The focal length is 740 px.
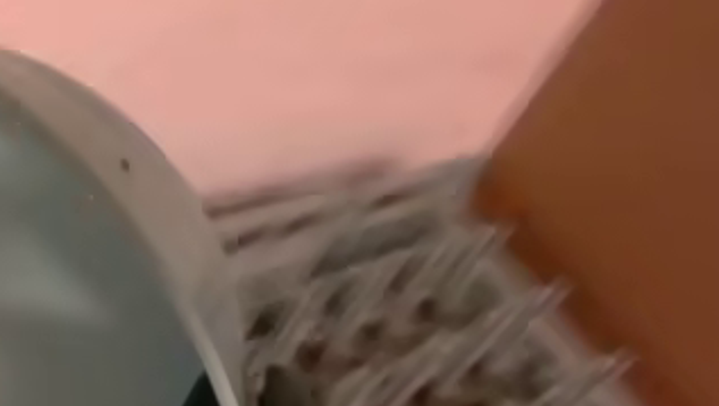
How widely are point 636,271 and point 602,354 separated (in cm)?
7.9

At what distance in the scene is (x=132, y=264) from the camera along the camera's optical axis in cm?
11.1

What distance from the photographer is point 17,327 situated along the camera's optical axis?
119mm

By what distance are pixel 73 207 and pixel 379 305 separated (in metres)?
0.403

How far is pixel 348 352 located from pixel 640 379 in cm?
26.8

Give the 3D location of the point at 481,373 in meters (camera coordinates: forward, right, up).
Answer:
(0.519, 0.078, -0.113)

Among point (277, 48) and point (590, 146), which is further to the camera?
point (590, 146)

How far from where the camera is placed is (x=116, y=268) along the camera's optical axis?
112mm

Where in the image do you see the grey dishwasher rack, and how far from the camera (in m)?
(466, 352), 0.524 m

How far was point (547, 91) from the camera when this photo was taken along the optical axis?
2.221ft

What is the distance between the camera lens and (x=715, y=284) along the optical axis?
1.971ft

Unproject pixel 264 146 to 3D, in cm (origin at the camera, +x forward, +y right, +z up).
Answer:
(52.6, -7.0, 4.1)

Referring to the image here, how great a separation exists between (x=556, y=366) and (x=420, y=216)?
0.137 m

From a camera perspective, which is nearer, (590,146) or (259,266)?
(259,266)

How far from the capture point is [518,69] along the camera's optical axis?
65.2 cm

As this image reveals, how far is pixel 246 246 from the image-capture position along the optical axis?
1.451 feet

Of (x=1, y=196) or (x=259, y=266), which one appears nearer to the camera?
(x=1, y=196)

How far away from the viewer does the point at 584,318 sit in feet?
2.105
